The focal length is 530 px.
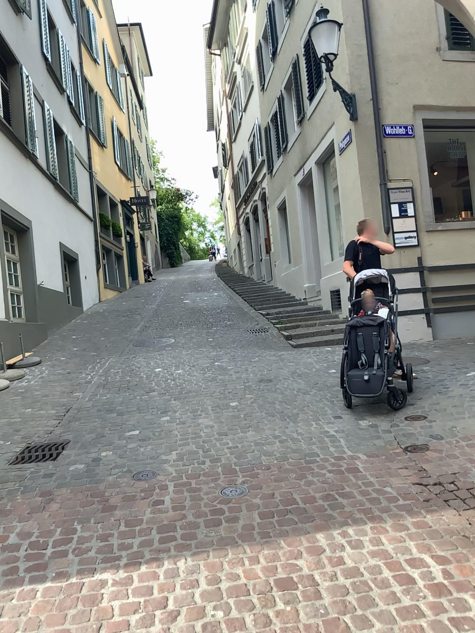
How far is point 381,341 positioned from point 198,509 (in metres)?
2.60

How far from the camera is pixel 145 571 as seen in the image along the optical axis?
2498 millimetres

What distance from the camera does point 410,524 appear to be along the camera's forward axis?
2.79 m

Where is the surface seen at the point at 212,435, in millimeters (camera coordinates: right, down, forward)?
(-194, 1029, 4320)

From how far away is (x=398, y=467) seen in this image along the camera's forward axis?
11.7 feet

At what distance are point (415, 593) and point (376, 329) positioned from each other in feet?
9.65

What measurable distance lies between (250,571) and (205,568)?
21cm

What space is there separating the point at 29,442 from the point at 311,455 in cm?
245

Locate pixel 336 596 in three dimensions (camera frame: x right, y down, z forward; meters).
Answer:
(0.42, 1.21, 2.23)

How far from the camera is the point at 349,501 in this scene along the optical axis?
10.1 feet

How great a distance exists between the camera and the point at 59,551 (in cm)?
271

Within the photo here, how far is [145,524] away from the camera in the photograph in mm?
2945

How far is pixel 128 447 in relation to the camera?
4.21 m

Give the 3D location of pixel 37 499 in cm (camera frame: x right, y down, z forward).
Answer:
(-125, 119, 331)

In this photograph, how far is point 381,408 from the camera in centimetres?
469

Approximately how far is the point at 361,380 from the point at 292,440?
3.25 feet

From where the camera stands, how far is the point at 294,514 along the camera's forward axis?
2.96 meters
